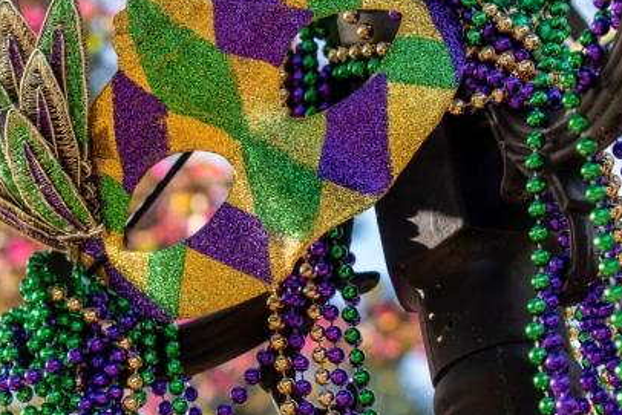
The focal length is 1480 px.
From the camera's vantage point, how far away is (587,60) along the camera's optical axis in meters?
1.09

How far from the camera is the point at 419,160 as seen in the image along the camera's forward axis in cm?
128

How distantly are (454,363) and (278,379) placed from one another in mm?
148

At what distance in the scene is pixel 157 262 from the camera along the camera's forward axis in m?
1.22

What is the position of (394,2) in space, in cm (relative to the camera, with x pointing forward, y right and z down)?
(122, 7, -17)

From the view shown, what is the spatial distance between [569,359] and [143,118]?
40 centimetres

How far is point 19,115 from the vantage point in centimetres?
121

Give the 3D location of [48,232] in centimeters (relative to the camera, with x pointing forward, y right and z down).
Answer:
(123, -22, 2)

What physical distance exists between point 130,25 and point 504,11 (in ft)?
1.02

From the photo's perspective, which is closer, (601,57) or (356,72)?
(601,57)

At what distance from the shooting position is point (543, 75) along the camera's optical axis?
3.84 ft

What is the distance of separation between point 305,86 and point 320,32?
0.06 meters

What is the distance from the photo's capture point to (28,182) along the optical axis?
1.21 metres

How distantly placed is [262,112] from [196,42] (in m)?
0.08

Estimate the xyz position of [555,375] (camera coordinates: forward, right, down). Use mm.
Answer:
(1112, 181, 125)

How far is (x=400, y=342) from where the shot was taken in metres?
4.32

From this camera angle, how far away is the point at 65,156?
1.22 metres

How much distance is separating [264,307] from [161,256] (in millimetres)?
111

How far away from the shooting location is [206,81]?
1227 mm
